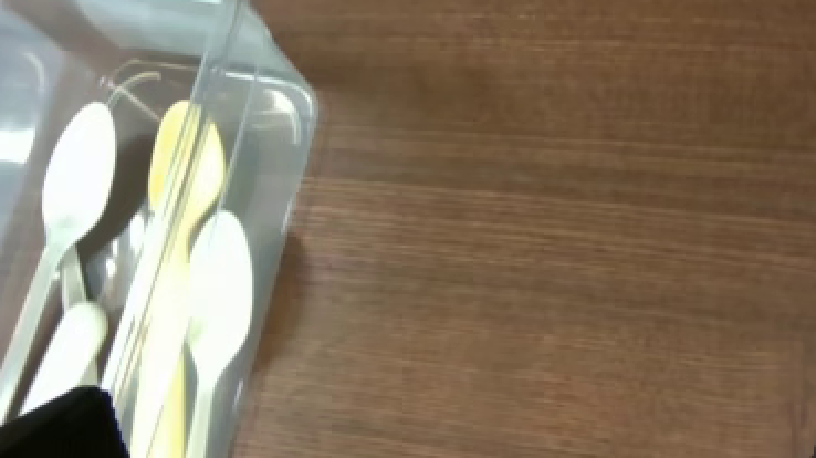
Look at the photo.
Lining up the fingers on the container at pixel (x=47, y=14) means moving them 17.5 cm to the left and 0.5 cm up.
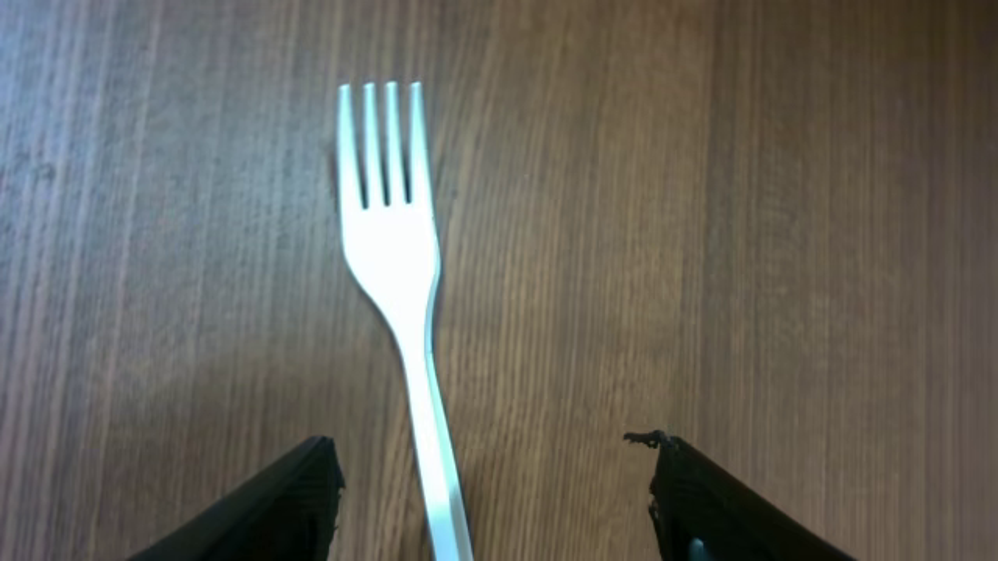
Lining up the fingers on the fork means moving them 3.2 cm to the left and 2.5 cm up.
